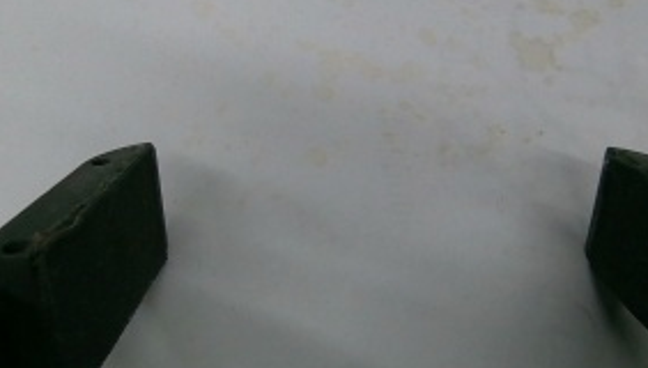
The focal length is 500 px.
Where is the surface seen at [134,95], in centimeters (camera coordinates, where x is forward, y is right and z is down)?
(11.6, -4.4, -2.1)

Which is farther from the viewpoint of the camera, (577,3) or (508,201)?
(577,3)

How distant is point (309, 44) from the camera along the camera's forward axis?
0.399 ft

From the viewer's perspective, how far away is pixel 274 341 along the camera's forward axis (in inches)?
3.73

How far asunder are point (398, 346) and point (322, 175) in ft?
0.122

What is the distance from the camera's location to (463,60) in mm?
120

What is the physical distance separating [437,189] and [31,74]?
0.322 feet

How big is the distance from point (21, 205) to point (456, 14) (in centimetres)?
11.0

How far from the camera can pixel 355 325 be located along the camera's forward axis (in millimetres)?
96

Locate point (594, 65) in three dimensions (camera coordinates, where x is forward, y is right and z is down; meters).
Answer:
(0.119, 0.066, -0.029)

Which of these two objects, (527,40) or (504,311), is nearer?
(504,311)

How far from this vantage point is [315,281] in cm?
9.9

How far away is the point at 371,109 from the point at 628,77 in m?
0.064

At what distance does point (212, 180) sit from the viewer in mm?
107

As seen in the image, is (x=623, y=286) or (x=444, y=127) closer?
(x=623, y=286)

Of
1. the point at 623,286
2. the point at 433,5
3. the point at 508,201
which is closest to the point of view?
the point at 623,286

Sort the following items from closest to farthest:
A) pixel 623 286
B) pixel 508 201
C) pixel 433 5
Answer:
pixel 623 286 → pixel 508 201 → pixel 433 5

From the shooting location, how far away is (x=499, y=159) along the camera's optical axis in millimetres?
109

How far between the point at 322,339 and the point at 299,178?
0.033 meters

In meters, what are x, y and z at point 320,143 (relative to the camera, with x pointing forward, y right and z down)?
(0.111, -0.001, -0.009)

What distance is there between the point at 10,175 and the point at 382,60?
87 millimetres

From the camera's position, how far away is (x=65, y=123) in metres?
0.113

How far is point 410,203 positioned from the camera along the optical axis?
10.5 cm
